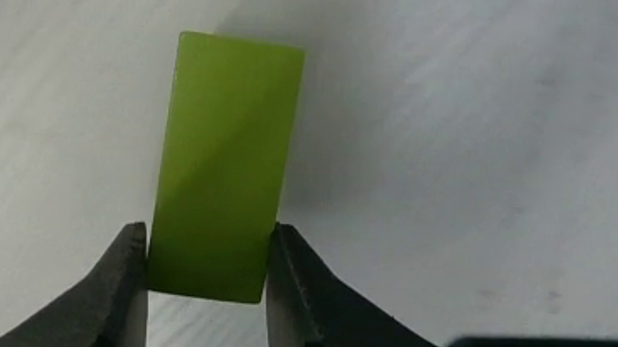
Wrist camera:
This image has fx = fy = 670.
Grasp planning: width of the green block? 1.0 inches.
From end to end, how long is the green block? 2.1 inches.
